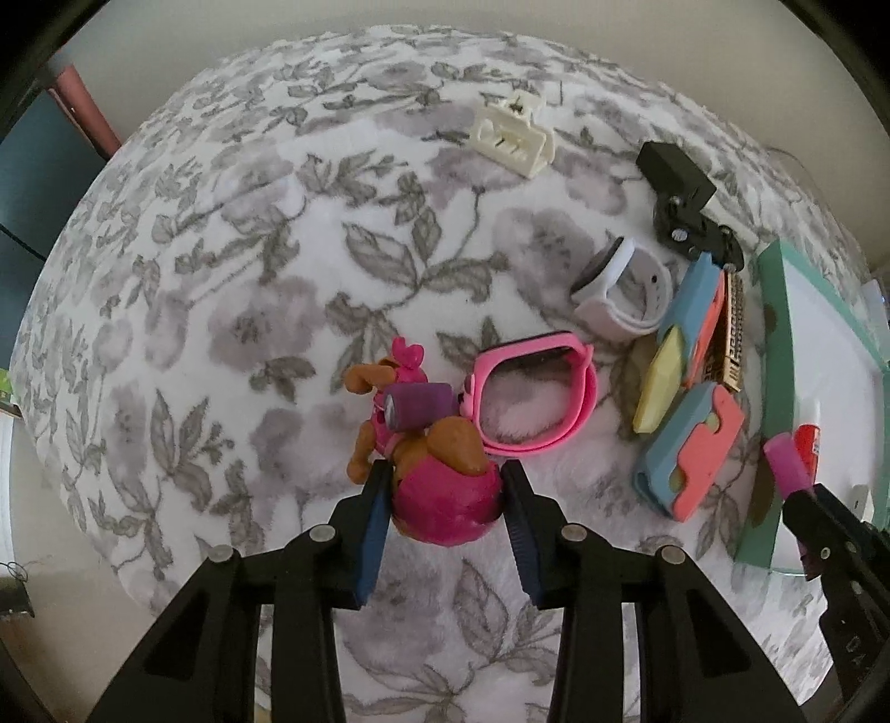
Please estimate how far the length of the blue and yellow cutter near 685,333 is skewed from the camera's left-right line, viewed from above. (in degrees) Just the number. 51
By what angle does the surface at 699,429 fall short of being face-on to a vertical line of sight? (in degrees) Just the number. 17
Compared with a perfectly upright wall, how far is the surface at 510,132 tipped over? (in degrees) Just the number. 11
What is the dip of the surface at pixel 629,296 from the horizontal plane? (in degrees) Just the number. 1
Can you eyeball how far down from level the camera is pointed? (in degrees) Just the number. 73
